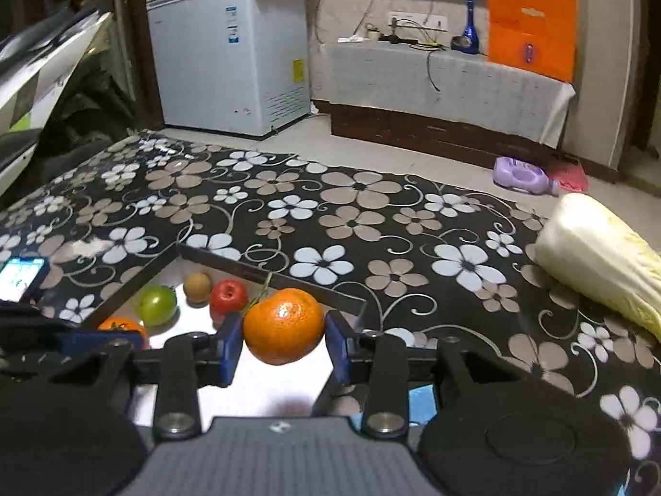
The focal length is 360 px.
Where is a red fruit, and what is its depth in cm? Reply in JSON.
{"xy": [229, 297], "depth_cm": 26.0}
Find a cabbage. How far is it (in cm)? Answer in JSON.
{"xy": [584, 245], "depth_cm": 22.7}
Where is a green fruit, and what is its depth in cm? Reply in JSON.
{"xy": [157, 306], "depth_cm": 26.5}
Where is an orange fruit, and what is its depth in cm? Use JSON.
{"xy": [285, 326], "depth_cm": 13.4}
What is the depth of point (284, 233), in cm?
38.2
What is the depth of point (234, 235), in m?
0.383
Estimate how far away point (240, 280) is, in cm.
28.5
